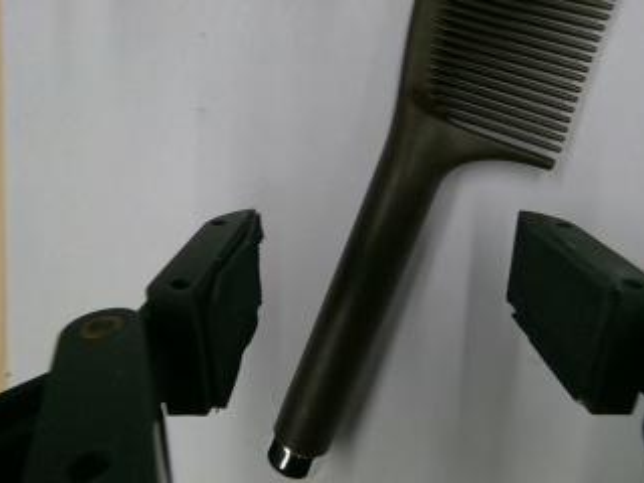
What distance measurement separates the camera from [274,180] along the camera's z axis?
15.0cm

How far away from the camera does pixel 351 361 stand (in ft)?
0.417

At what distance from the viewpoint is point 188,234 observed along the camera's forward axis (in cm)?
16.7

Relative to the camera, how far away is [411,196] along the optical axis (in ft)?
0.390

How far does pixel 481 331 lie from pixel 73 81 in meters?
0.187

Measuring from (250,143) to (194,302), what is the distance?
92 mm

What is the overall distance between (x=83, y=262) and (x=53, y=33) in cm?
9.7

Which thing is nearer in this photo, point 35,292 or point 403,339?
point 403,339

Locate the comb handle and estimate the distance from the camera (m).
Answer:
(365,292), 0.124 m

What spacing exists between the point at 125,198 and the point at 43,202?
0.161 feet

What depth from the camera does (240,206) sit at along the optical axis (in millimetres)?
157

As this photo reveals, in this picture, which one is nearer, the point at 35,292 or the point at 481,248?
the point at 481,248

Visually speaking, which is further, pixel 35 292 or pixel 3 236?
pixel 3 236

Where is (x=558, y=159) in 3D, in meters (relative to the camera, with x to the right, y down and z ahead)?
(0.064, -0.022, 0.113)

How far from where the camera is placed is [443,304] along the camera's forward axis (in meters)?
0.128

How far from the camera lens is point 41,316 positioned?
0.206 meters

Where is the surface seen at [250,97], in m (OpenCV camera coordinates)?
(-0.024, -0.050, 0.152)

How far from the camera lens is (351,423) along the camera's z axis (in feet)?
0.472
